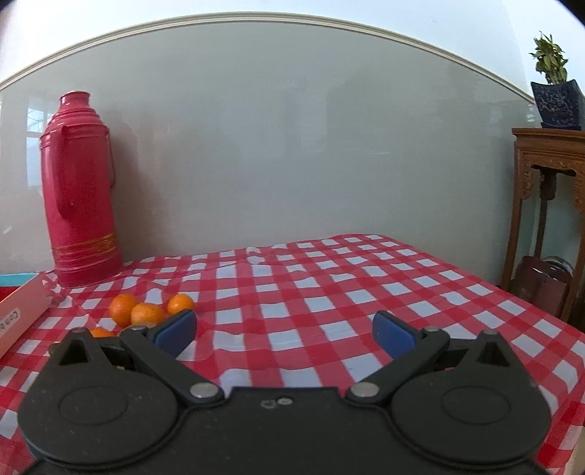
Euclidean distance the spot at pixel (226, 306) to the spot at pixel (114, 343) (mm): 257
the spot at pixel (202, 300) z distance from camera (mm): 345
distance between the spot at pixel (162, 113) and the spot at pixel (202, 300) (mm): 406
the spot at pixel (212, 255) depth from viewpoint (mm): 533
